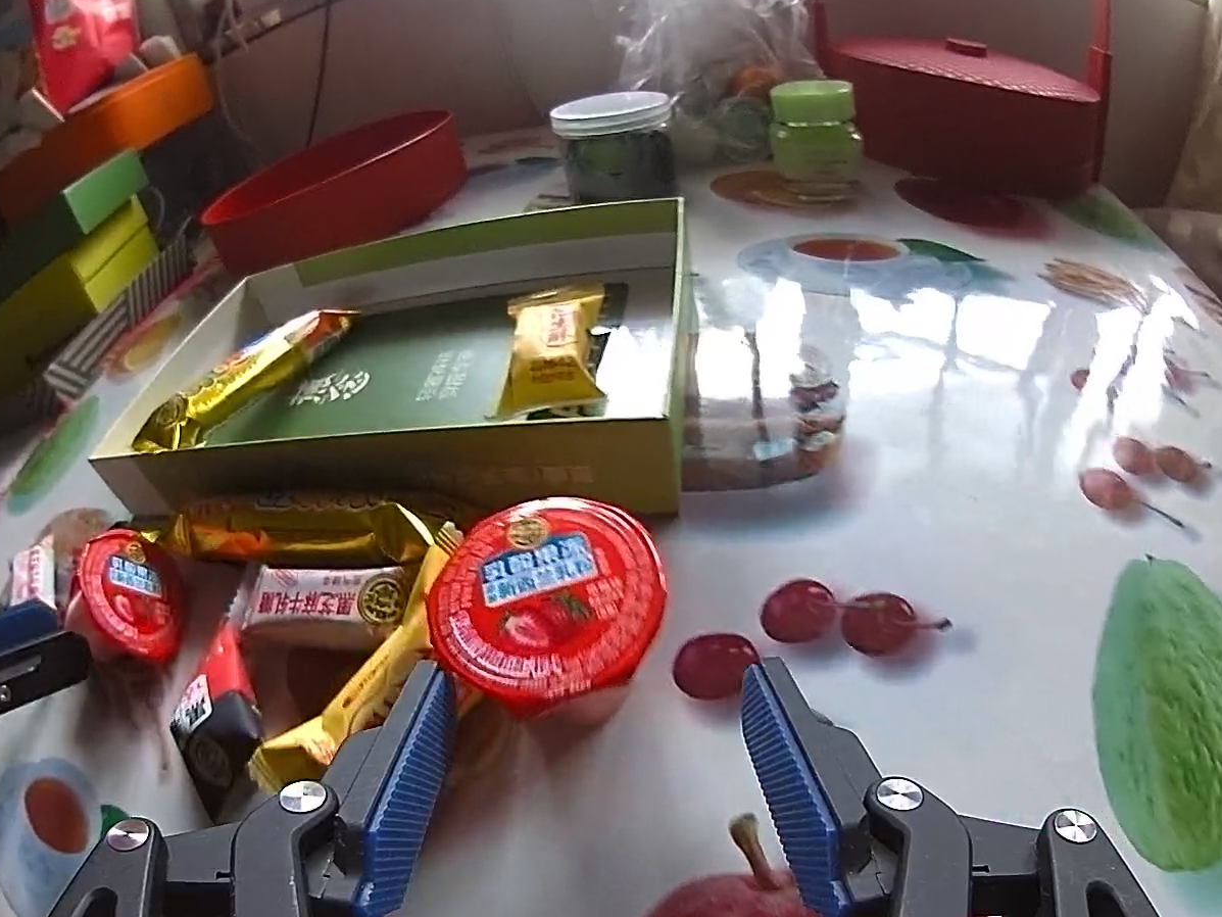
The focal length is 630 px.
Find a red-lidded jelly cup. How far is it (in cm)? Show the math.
Location: (547, 605)
Endpoints: (432, 646), (660, 561)
Size in the image = √((660 - 432)² + (646 - 561)²) = 243 px
Real size ≈ 4.7 cm
Distance from the camera = focal length · real size / size in the image = 630 · 4.7 / 243 = 12.2 cm
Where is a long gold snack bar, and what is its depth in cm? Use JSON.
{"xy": [287, 350], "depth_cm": 25.3}
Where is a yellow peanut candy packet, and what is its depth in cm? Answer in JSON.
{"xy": [547, 374], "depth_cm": 20.1}
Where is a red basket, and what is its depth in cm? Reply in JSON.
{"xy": [372, 180], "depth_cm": 34.9}
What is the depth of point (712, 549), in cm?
16.7
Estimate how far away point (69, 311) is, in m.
0.371
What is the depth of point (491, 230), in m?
0.267
